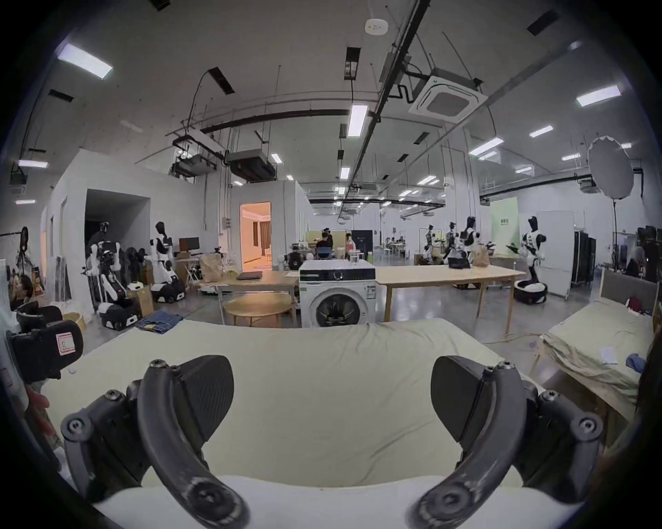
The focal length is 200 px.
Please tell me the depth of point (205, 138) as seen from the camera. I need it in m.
3.02 meters
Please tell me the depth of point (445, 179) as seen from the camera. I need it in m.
5.62 meters
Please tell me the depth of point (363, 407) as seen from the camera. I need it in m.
0.48 meters
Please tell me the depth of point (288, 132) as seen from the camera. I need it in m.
6.05 meters
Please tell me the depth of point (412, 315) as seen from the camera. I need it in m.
2.62 meters
